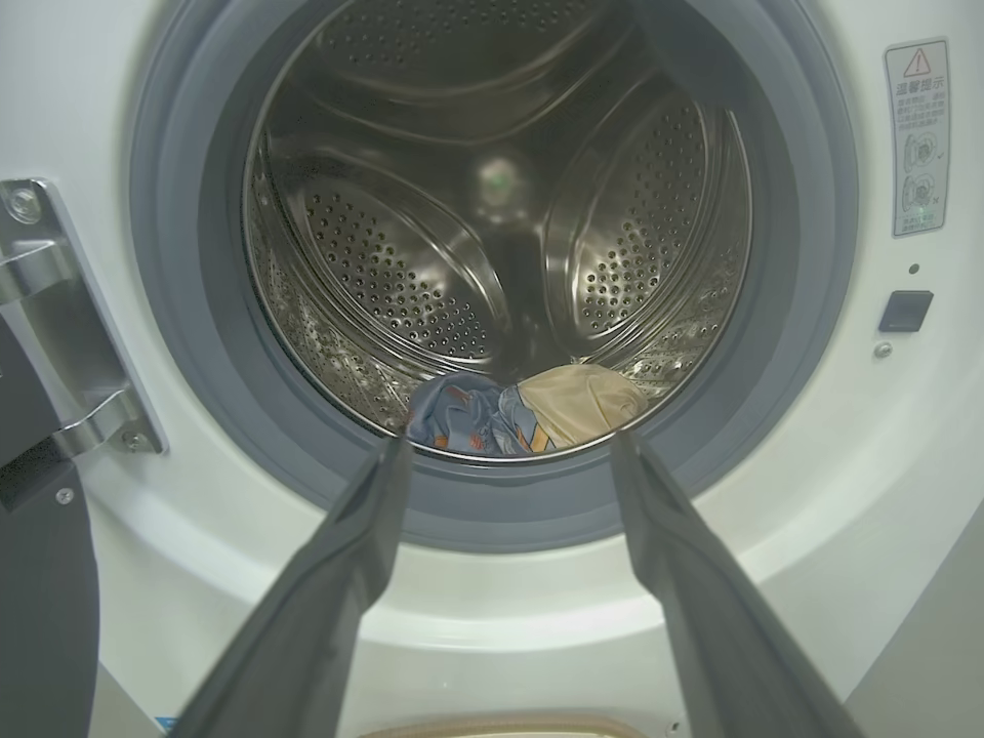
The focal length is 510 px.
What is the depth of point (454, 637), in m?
0.346
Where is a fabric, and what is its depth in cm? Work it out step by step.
Position in the image: (582, 398)
Edges: (536, 417), (629, 381)
Apparent span = sqrt((629 - 536)^2 + (417 - 381)^2) = 100 px
True span ≈ 9.3 cm
Distance = focal length * true span / apparent span = 510 * 9.3 / 100 = 47.4 cm
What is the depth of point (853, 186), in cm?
21.9
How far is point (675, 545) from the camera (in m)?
0.076
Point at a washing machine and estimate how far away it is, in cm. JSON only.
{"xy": [660, 252], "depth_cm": 58.5}
